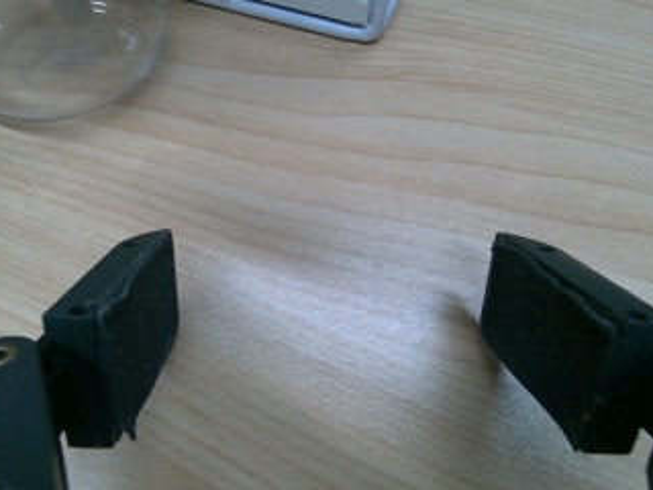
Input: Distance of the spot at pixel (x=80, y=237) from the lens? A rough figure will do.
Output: 112 millimetres
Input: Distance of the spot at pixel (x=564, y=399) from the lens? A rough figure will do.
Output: 73 millimetres
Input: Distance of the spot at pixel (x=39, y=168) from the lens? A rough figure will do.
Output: 121 millimetres
